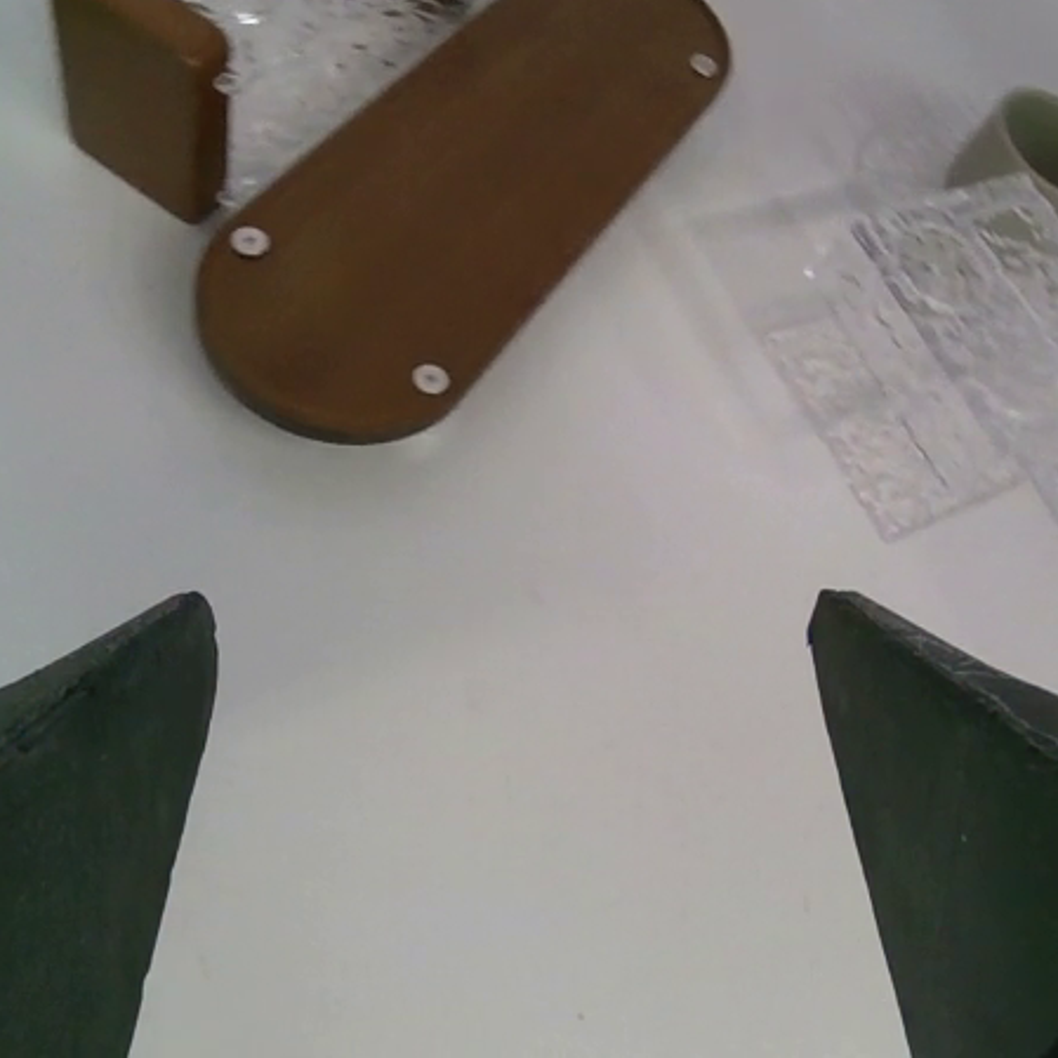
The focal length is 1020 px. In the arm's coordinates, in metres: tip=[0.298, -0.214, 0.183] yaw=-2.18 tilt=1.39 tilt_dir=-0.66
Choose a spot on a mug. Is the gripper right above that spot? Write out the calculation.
Mug: at (1037, 140)
Where the gripper would land: (354, 833)
Error right in the image ≈ 0.290 m
Error up in the image ≈ 0.322 m
Image right, in the arm's axes = (cos(yaw), sin(yaw)) = (cos(-2.18), sin(-2.18)) = (-0.572, -0.820)
Image up, in the arm's axes = (-sin(yaw), cos(yaw)) = (0.820, -0.572)
Move = error right * image right + error up * image up = 0.290 * (-0.572, -0.820) + 0.322 * (0.820, -0.572) = (0.098, -0.422) m
Goal = tip + move = (0.298, -0.214) + (0.098, -0.422) = (0.396, -0.636) m
Distance to move = sqrt(0.098^2 + (-0.422)^2) = 0.433 m
Lined up (within 0.02 m)? 0.433 >= 0.02, so no
